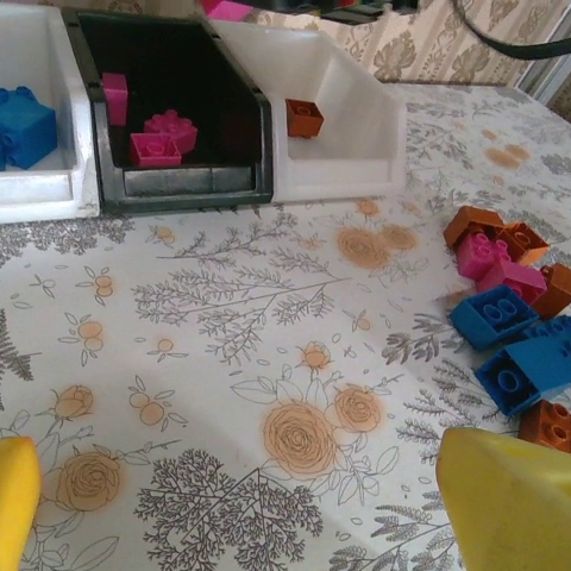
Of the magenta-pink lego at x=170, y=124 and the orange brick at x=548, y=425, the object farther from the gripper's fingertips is the magenta-pink lego.
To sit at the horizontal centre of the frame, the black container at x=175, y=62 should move right.
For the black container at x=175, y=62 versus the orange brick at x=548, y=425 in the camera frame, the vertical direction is up.
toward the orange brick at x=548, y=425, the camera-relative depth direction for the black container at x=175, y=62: closer
